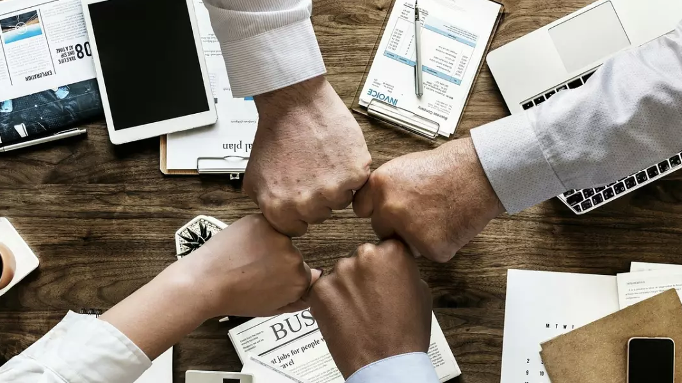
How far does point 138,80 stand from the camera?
1.17 meters

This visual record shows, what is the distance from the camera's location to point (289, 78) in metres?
0.95

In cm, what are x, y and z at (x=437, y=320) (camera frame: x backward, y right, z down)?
(-112, 18, 23)

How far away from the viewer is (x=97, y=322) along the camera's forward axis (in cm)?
90

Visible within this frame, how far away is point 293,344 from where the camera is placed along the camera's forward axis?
1.12m

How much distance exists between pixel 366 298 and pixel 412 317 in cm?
7

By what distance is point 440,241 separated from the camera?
3.11ft

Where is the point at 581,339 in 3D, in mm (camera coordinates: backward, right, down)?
(-1078, 420, 258)

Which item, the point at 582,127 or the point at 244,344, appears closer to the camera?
the point at 582,127

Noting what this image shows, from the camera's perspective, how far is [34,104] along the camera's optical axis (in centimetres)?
120

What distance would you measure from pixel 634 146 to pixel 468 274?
0.39m

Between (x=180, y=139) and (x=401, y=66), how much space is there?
44 cm

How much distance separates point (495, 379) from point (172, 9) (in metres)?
0.90

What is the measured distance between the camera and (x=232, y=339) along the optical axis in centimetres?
113

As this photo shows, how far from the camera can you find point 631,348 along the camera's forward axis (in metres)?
1.06

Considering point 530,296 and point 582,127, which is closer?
point 582,127

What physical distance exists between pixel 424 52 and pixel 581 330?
573 millimetres

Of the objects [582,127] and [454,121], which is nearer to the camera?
[582,127]

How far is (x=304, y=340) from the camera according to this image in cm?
113

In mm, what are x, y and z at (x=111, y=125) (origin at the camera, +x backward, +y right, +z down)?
(-1168, -430, -124)

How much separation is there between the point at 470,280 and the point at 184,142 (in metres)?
0.59
